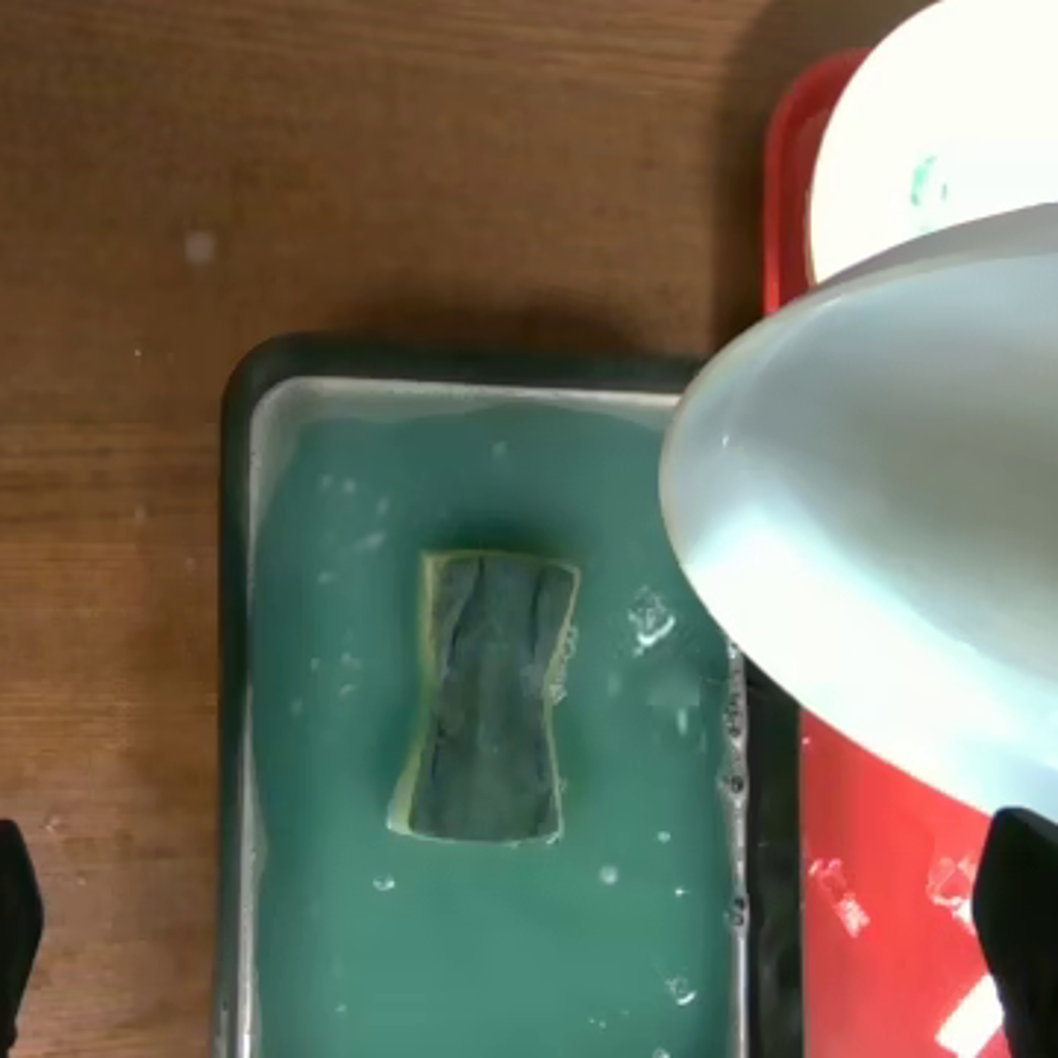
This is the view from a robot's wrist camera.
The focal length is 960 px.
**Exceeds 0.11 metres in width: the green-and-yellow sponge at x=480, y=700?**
no

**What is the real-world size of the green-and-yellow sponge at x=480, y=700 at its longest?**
0.089 metres

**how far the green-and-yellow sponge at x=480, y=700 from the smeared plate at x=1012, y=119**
0.323 metres

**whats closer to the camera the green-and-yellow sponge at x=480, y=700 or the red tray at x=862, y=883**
the green-and-yellow sponge

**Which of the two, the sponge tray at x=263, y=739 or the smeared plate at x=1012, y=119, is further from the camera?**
the smeared plate

